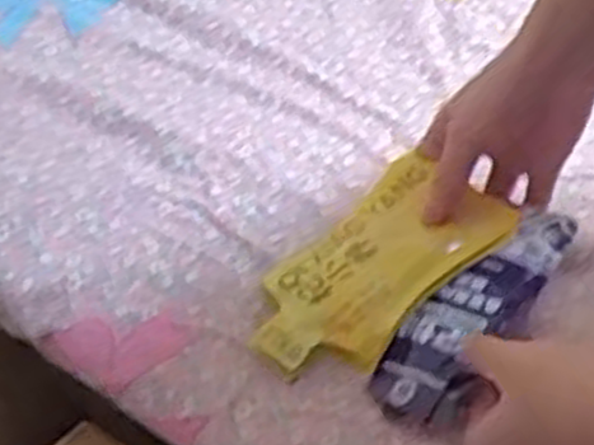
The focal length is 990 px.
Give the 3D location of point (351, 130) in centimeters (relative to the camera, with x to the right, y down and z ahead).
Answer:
(3.7, -6.2, 66.3)

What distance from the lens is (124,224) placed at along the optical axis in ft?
1.906

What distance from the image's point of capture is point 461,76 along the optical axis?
0.722 m

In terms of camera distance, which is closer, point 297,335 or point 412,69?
point 297,335

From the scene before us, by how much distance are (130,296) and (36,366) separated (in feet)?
0.337

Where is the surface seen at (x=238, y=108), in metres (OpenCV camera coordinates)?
(-0.039, -0.076, 0.670)

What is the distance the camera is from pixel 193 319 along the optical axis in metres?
0.539

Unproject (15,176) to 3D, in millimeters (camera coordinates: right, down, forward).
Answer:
(-171, -28, 611)

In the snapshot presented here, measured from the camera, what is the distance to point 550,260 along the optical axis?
21.39 inches

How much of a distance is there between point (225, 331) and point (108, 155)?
156 mm

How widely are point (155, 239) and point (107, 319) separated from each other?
0.058 m

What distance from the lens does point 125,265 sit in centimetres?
56.1

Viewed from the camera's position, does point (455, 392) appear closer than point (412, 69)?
Yes

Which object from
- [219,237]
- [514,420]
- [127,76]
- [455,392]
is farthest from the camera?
[127,76]

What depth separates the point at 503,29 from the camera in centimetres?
75.7

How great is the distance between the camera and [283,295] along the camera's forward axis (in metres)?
0.528

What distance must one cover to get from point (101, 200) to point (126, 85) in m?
0.117

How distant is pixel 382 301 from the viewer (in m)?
0.521

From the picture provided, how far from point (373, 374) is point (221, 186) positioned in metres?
0.159

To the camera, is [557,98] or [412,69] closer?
[557,98]

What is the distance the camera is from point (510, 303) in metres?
0.529

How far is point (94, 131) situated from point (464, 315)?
27.0 centimetres

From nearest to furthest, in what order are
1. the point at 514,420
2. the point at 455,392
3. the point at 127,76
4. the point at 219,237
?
1. the point at 514,420
2. the point at 455,392
3. the point at 219,237
4. the point at 127,76
